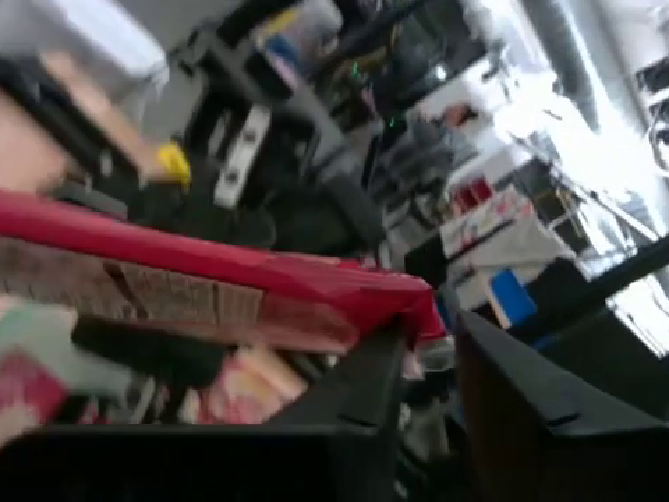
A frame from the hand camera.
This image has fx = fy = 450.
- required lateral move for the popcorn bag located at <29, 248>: Left.
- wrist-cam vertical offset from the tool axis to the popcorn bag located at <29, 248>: 30 mm up.
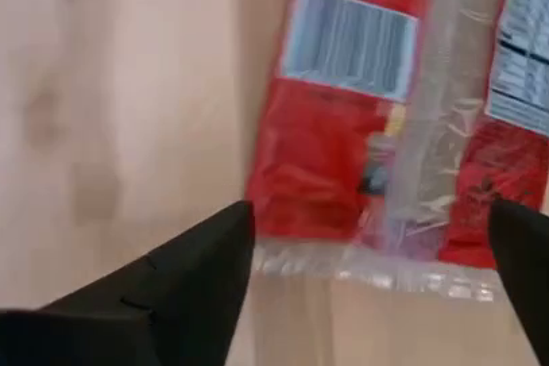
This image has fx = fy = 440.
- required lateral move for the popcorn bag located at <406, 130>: Right.
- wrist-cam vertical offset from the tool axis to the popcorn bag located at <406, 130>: 14 mm up.
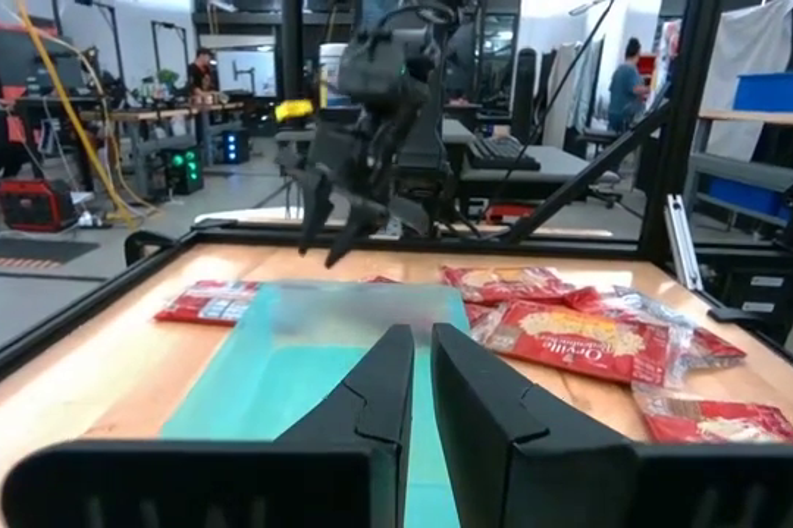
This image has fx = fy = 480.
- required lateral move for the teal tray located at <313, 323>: Left.
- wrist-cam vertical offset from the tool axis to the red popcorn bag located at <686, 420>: 173 mm down.
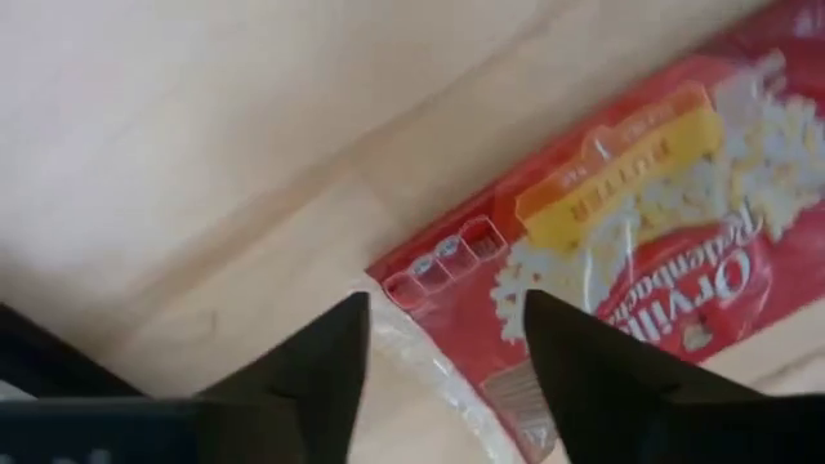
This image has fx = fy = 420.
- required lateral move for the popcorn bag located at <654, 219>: Right.
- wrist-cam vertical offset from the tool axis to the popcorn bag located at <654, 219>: 16 mm up.
